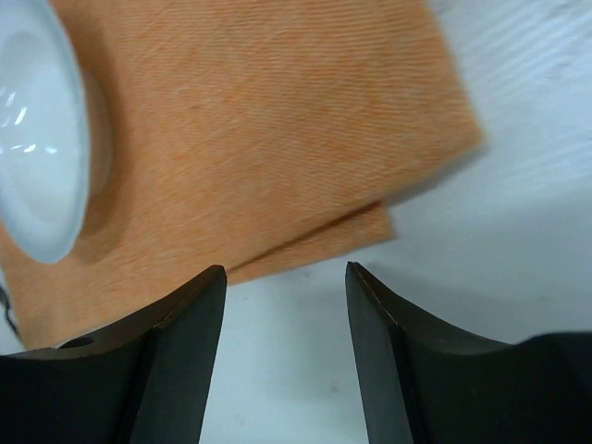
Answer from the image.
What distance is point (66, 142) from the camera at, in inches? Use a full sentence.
The estimated depth of point (66, 142) from the camera is 10.0 in.
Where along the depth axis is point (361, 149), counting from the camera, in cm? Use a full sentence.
The camera sees point (361, 149) at a depth of 13.7 cm.
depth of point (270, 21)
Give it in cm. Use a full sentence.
From the viewpoint of this photo, point (270, 21) is 15.1 cm away.
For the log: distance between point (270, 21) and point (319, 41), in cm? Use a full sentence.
The real-world distance between point (270, 21) and point (319, 41) is approximately 2.6 cm.
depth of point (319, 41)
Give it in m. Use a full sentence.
The z-distance from the camera to point (319, 41) is 0.140 m.
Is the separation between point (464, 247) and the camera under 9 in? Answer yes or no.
yes
